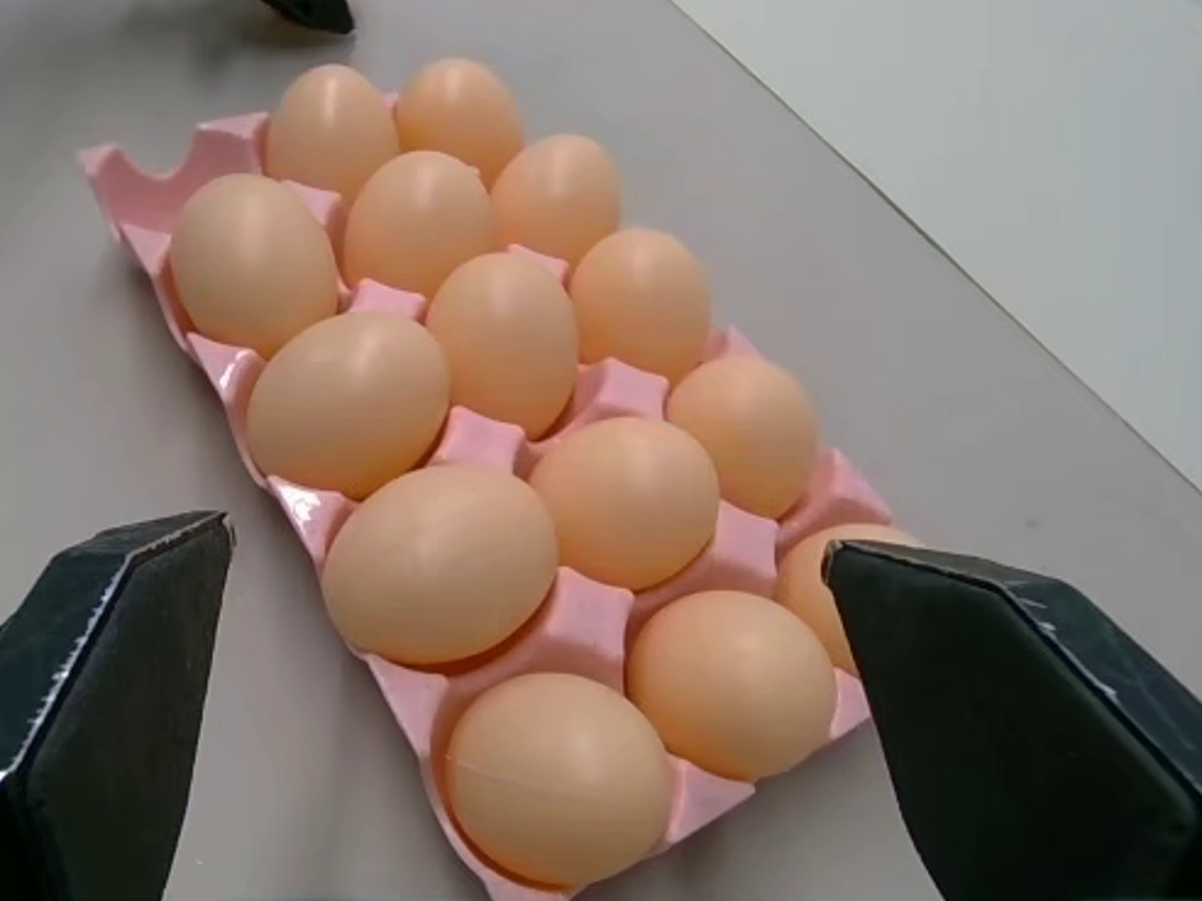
Planning a pinch grasp: is the egg near <560, 785> narrower than the 8.3 cm finger gap? Format: JSON -> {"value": true}
